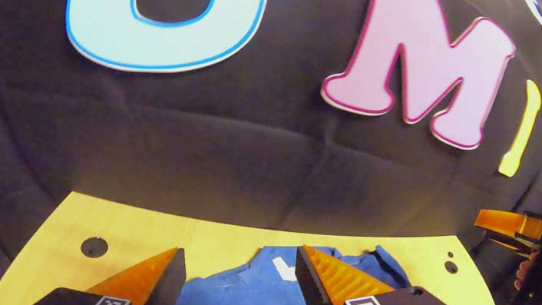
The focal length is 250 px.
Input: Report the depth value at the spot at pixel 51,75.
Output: Its depth is about 270 millimeters.
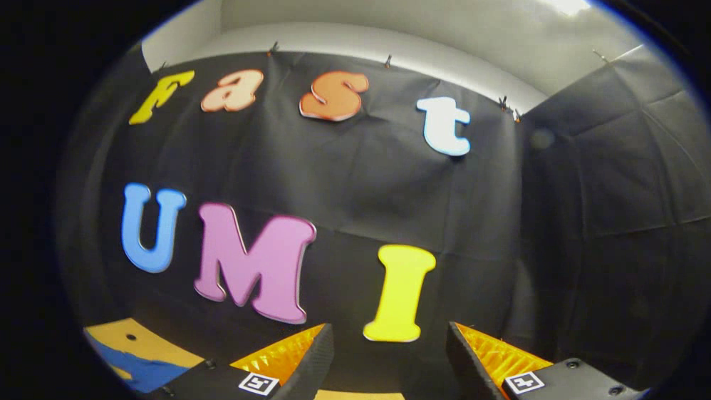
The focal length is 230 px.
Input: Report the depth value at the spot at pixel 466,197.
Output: Its depth is about 639 millimeters.
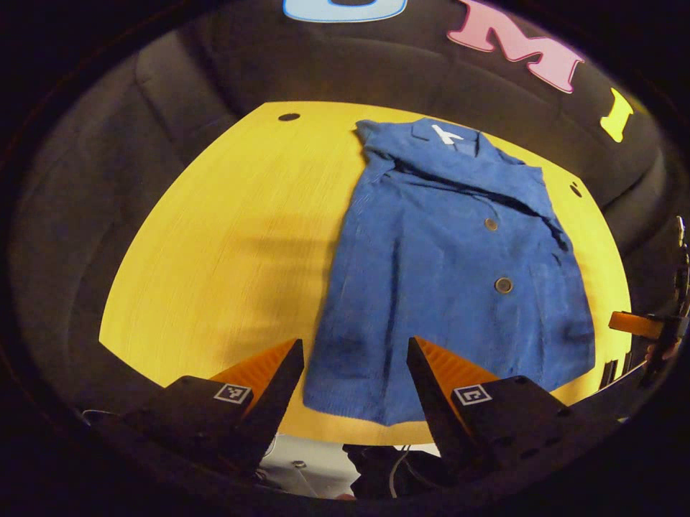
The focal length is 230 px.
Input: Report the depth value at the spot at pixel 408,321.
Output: Its depth is about 197 millimeters.
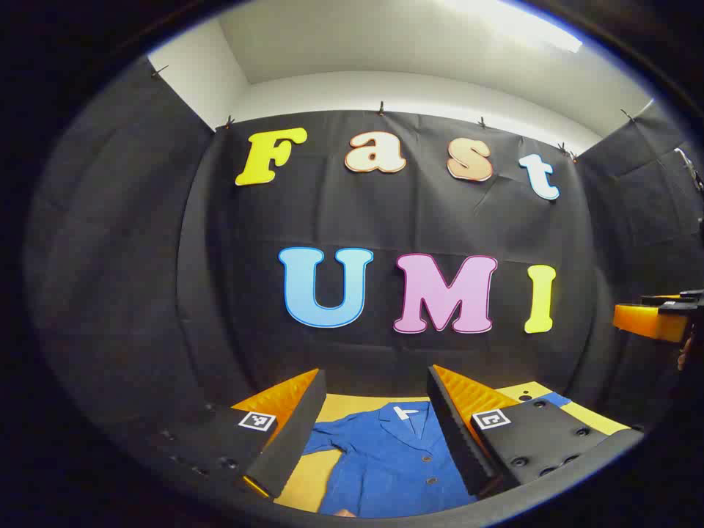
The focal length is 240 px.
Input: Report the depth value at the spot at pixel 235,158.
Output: Its depth is about 889 millimeters.
